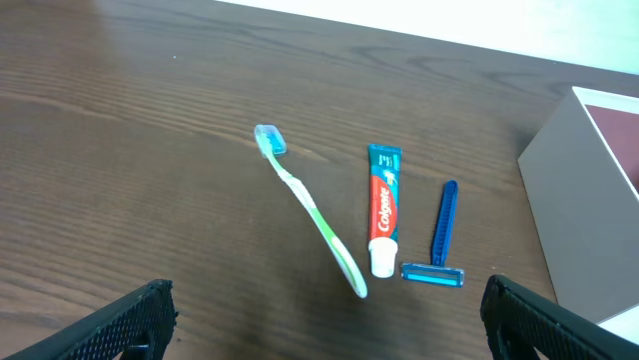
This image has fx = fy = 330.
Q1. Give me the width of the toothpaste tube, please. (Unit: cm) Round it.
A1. 2cm

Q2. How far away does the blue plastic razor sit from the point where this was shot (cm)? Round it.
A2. 24cm

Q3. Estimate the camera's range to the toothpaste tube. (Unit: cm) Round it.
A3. 32cm

